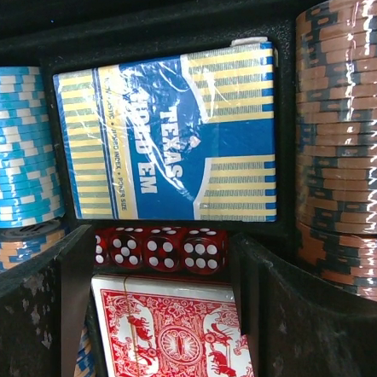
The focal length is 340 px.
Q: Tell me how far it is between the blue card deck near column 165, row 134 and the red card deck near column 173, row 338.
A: The distance is about 9.9 cm.
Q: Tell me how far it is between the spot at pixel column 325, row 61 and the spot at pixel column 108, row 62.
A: The distance is about 8.1 cm.
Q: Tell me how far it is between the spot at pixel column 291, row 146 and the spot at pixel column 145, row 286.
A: The distance is about 9.2 cm.
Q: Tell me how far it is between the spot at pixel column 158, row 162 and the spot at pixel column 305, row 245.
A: The distance is about 6.4 cm.
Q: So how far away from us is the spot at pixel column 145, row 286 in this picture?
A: 15.7 cm.
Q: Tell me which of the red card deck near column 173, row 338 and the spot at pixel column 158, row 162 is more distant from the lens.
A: The more distant is the red card deck near column 173, row 338.
